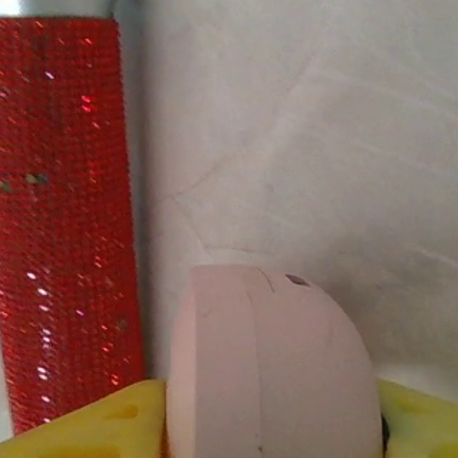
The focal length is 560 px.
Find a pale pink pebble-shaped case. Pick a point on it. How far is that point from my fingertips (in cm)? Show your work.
Where the fingertips would meet: pixel (264, 412), depth ~ 9.3 cm
Pale pink pebble-shaped case: pixel (269, 412), depth ~ 6.8 cm
Forward = object depth - fingertip depth = 6.8 - 9.3 = -2.5 cm
Right of the fingertips ~ 0.0 cm
Down from the fingertips ~ -0.9 cm
Straight-line distance = sqrt(forward**2 + right**2 + down**2) = sqrt((-2.5)**2 + 0.0**2 + (-0.9)**2) = 2.7 cm
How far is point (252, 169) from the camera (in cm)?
12.7
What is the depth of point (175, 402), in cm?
7.4
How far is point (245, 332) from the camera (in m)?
0.073
